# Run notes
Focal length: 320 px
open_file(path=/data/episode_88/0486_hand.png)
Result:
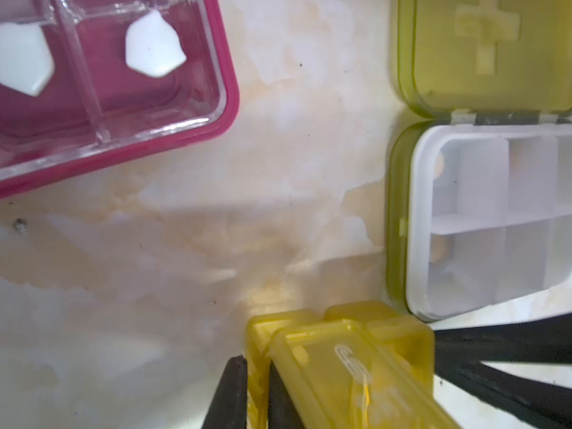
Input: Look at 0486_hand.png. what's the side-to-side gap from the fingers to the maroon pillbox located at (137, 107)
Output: Left: 2.8 centimetres.
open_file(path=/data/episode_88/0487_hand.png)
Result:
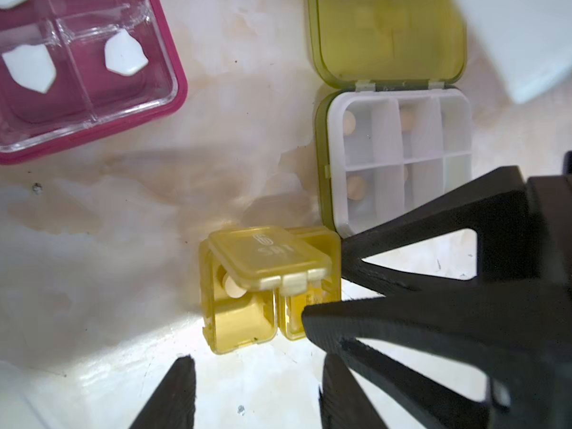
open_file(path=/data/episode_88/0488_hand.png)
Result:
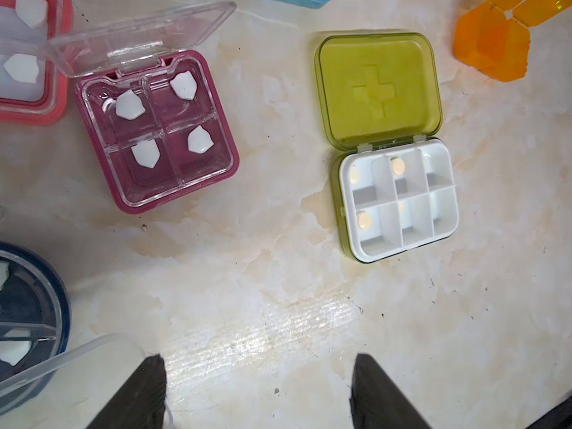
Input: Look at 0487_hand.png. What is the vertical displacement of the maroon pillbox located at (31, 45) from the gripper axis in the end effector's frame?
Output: Up: 8.3 centimetres.
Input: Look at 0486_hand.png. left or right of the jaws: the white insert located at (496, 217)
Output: Right.
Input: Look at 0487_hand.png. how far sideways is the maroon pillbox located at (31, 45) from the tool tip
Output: Left: 7.0 centimetres.
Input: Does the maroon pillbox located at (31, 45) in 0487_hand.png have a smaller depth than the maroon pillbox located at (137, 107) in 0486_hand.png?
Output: Nope.
